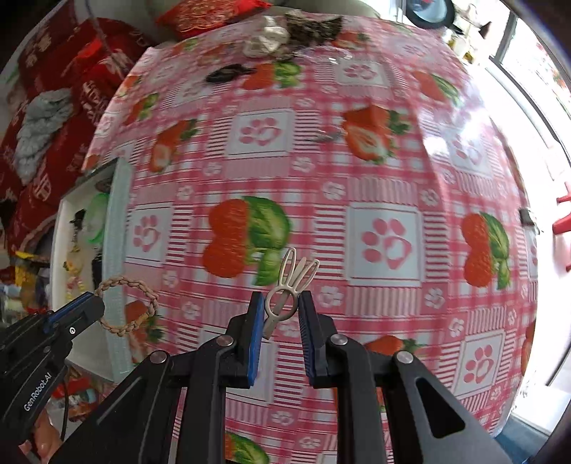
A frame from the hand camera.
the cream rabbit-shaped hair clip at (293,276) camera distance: 12.7 centimeters
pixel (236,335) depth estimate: 8.0 centimeters
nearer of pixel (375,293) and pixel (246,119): pixel (375,293)
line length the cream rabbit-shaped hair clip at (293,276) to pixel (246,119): 20.7 centimeters
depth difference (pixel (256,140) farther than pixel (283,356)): 5.1 centimeters
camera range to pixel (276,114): 22.8 centimeters
